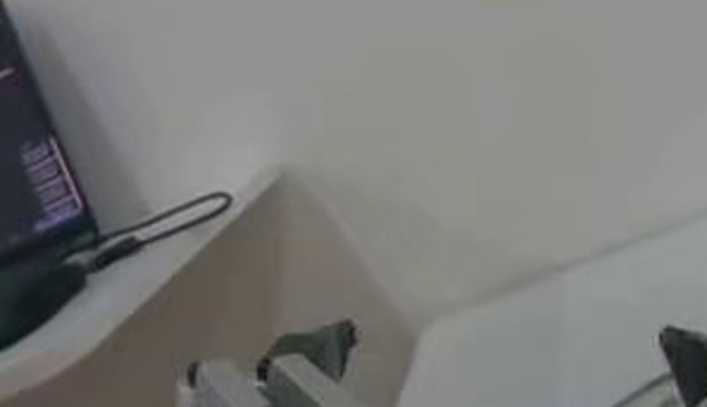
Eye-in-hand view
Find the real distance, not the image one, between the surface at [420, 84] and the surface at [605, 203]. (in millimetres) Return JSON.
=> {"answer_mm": 199}
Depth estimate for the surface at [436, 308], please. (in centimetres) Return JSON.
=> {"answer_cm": 77.3}
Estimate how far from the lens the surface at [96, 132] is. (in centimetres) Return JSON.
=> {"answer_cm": 81.9}
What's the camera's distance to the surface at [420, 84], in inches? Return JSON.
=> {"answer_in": 27.6}
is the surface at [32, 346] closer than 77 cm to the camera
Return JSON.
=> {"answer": true}
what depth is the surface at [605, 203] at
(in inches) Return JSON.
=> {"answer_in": 27.0}
